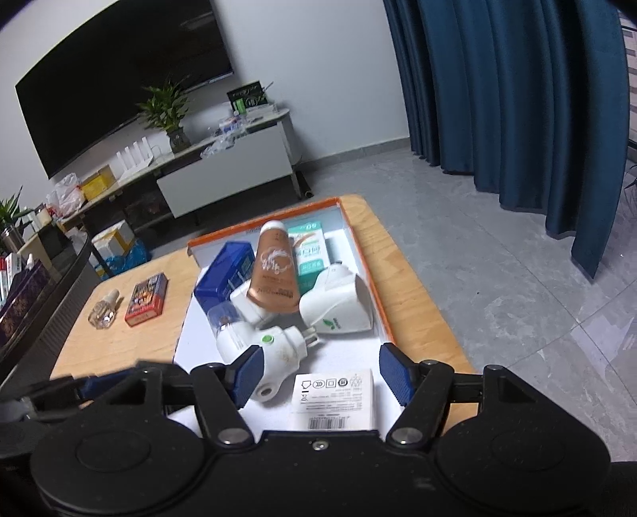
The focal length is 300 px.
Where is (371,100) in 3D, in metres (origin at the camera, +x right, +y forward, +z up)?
(0.307, 1.519, 1.068)

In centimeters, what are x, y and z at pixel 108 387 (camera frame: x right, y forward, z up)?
(-14.8, 16.0, -7.5)

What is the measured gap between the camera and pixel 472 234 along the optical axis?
95.1 centimetres

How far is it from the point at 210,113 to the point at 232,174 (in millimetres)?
577

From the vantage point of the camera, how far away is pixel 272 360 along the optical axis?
0.23 m

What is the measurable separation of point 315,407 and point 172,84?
173.3 centimetres

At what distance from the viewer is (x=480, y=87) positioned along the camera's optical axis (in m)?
0.85

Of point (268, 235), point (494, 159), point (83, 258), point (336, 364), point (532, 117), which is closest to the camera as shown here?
point (336, 364)

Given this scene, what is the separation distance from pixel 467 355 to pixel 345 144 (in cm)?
148.2

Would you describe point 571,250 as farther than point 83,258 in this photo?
Yes

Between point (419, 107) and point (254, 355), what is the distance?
1.61m

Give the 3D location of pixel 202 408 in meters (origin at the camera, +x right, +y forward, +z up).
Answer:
(-0.031, 0.068, -0.034)

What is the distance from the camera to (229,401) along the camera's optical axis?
73 mm

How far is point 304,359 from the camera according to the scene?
264 millimetres

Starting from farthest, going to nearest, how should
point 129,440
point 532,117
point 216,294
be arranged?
point 532,117 > point 216,294 > point 129,440

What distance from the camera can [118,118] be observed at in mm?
1238

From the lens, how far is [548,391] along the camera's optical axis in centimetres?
48.3

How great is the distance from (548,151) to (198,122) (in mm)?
1719

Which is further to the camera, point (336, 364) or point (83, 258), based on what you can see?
point (83, 258)

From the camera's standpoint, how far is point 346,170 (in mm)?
1650

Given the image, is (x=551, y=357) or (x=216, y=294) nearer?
(x=216, y=294)

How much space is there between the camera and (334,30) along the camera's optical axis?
47.73 inches

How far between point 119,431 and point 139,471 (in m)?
0.01
